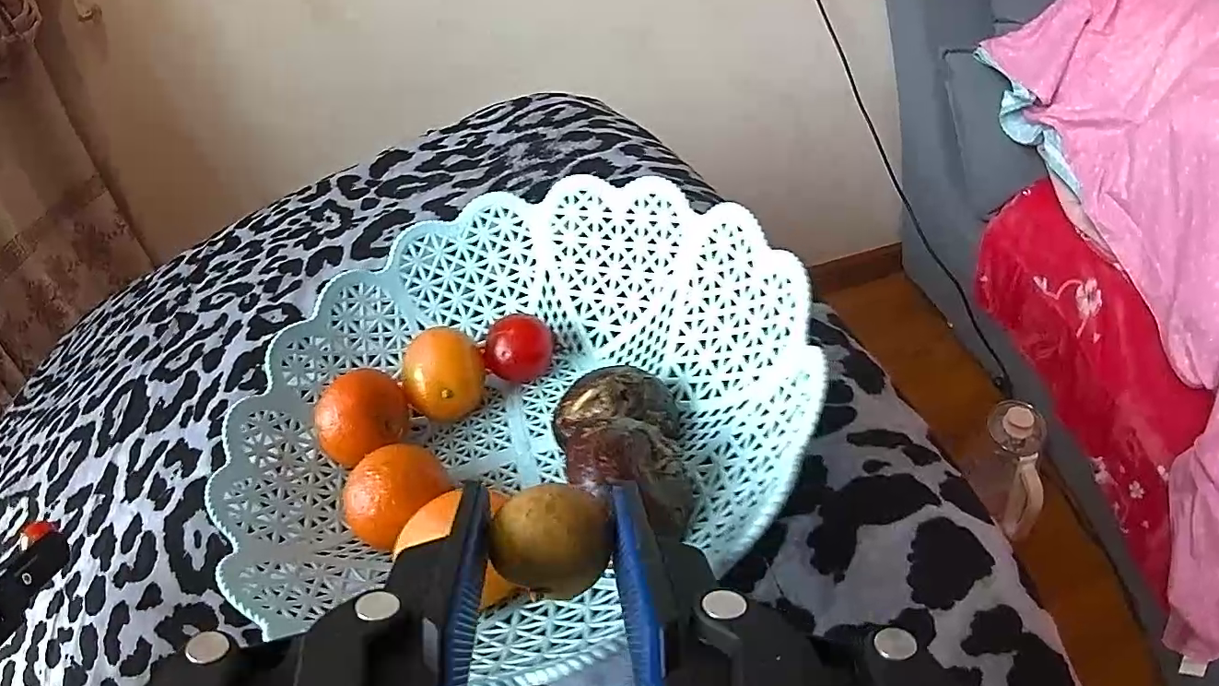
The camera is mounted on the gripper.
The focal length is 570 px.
> Horizontally in the image, is the small red tomato at <517, 347> on the left or the right of the bottle at <999, 467>?
left
> Is the light blue lattice basket at <666, 289> farther from the camera or closer to it than the bottle at <999, 467>?
closer
> To place the bottle at <999, 467> at the light blue lattice basket at <666, 289>, which direction across the image would it travel, left or right?
left
> The bottle at <999, 467> is staying where it is; to get the small red tomato at <517, 347> there, must it go farther from the camera or closer to it?
farther
